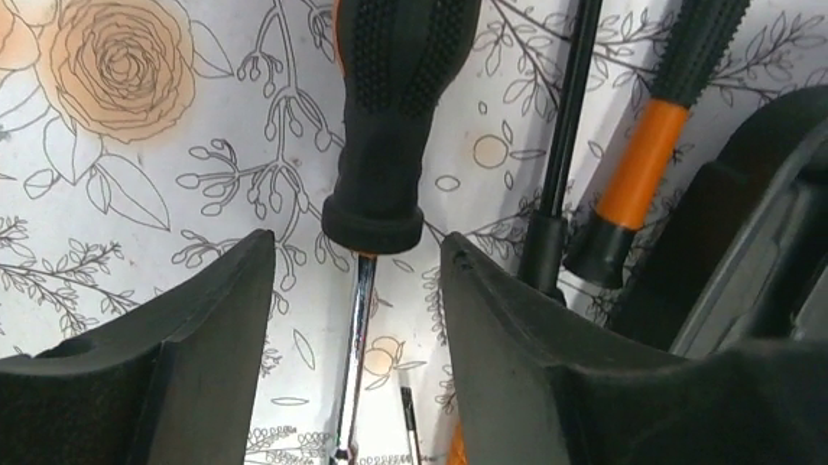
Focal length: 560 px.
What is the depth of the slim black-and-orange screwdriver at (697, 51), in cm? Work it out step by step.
Actual span ≈ 1.2 cm
Opposite edges: (669, 38), (719, 61)
Span in pixels = √((719 − 669)² + (61 − 38)²) = 55 px
Distance = focal length × actual span ÷ span in pixels = 560 × 1.2 ÷ 55 = 12.2 cm
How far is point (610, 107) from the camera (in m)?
0.142
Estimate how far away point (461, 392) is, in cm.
12.2
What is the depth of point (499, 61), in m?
0.139
